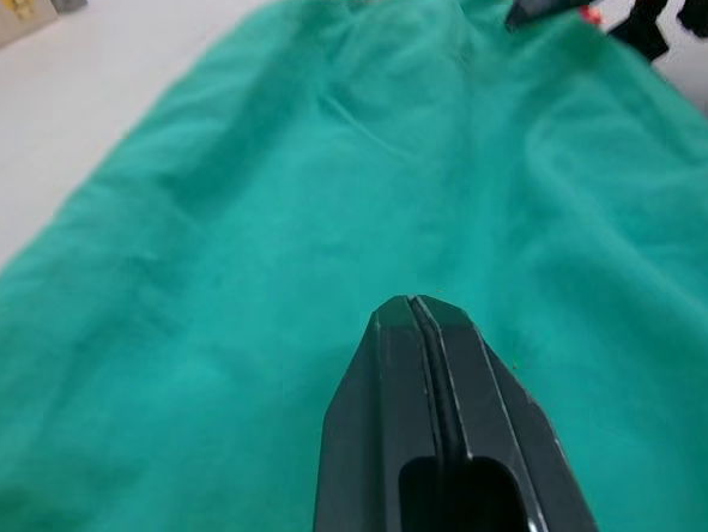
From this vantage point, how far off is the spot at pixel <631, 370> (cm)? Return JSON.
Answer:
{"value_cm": 10.2}
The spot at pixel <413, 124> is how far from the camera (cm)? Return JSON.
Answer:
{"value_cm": 17.8}
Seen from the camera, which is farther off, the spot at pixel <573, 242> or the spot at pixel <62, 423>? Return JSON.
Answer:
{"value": "spot at pixel <573, 242>"}
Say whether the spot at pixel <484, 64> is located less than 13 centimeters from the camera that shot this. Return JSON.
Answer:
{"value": false}
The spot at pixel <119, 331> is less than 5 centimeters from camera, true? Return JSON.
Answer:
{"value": false}
